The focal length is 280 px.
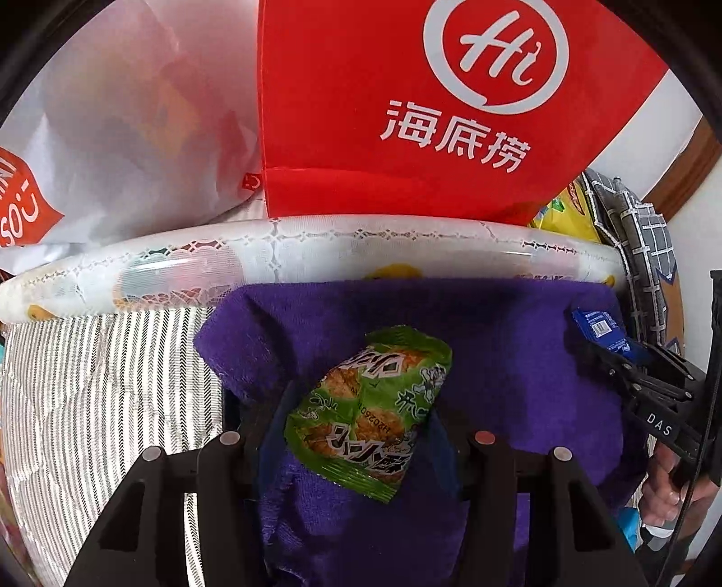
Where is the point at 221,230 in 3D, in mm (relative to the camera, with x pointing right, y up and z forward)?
(-66, 40, 120)

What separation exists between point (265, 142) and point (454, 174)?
4.56 inches

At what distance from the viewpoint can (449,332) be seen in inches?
6.53

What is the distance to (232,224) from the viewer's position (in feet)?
0.406

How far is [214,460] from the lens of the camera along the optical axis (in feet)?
0.202

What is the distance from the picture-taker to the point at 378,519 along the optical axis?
118mm

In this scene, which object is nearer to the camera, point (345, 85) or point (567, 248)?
point (345, 85)

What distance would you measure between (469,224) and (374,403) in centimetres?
11.8

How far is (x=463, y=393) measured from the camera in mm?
156

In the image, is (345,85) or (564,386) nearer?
(345,85)

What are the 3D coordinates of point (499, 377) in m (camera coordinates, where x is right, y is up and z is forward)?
(0.095, -0.042, 0.164)

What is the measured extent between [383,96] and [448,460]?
0.156 metres

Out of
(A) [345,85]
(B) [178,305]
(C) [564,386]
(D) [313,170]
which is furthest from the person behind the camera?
(C) [564,386]

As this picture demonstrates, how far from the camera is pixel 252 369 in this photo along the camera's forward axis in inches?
4.54

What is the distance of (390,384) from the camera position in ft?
0.315

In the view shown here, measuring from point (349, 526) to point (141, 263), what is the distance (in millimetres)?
172

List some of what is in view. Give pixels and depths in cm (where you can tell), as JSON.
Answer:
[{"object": "green snack packet", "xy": [370, 411], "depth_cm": 9.6}, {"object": "white plastic bag", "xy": [113, 126]}, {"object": "striped quilt", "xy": [99, 389]}, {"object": "purple towel", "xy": [497, 333], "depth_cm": 17.4}]

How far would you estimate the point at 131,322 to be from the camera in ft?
0.457
